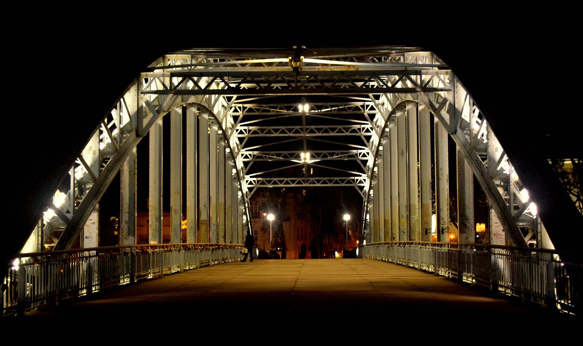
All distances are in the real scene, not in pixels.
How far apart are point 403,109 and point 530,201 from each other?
50.5ft

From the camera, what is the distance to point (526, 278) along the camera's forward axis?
9852mm

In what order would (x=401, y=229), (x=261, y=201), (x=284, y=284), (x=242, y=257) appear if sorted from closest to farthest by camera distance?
1. (x=284, y=284)
2. (x=401, y=229)
3. (x=242, y=257)
4. (x=261, y=201)

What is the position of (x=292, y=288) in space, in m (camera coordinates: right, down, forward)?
(0.02, 2.24, 13.14)

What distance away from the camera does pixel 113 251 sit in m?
13.2

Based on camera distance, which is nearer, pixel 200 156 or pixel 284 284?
pixel 284 284

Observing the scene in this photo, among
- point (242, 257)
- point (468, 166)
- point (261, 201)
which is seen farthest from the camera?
point (261, 201)

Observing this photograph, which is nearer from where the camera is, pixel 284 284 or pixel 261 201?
pixel 284 284

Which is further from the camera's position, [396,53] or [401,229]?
[401,229]

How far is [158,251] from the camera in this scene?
17.3 meters

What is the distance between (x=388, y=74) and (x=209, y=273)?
7.53 metres

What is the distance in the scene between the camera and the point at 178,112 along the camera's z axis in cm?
2277

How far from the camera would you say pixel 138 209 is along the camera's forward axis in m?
70.6

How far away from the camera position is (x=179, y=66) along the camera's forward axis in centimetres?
1808

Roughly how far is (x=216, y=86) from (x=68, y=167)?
15.3 metres

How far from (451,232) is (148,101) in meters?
41.9

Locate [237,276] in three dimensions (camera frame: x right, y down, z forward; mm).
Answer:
(-1376, 2658, 17359)

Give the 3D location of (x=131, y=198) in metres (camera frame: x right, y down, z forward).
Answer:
(-4.03, 0.63, 17.00)

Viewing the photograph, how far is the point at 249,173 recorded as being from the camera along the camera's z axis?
63.2m

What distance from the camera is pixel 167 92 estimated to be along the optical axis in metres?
18.0

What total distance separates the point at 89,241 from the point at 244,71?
663 centimetres

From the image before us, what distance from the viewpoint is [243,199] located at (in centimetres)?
4503

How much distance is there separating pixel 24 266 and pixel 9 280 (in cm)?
31
